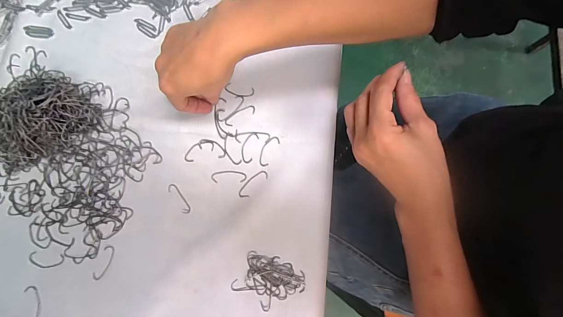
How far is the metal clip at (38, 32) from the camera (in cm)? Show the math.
Opposite edges: (23, 29), (54, 32)
Actual size ≈ 4.0 cm
Apparent size = √((54 - 23)² + (32 - 29)²) = 31 px
Focal length ≈ 300 px
Distance from the camera = focal length · actual size / apparent size = 300 · 4.0 / 31 = 38.7 cm
